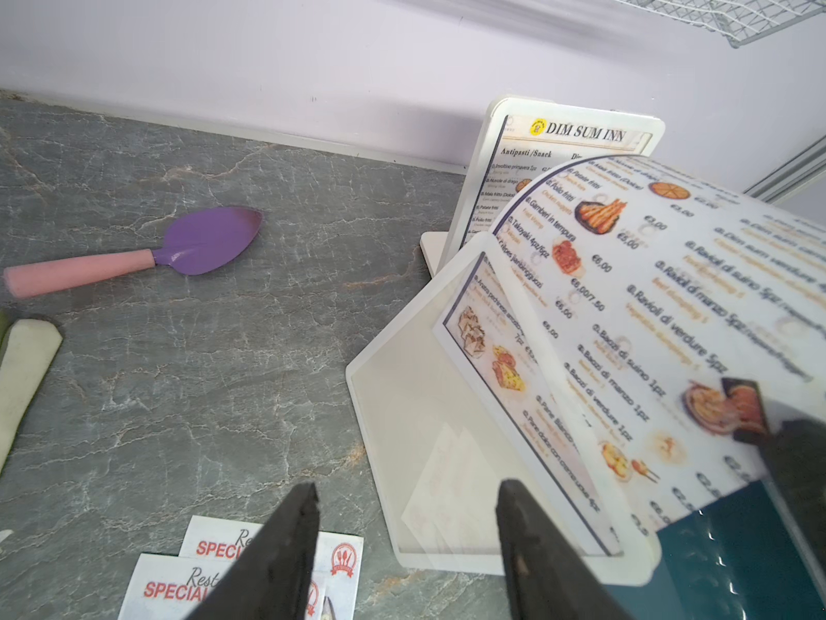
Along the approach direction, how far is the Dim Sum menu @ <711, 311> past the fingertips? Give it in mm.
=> about 53 millimetres
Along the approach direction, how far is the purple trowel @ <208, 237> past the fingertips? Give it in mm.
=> about 304 millimetres
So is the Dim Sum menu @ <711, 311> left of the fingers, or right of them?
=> right
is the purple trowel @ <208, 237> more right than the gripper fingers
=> no
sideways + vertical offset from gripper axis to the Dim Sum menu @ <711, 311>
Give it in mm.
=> right: 116 millimetres and up: 27 millimetres
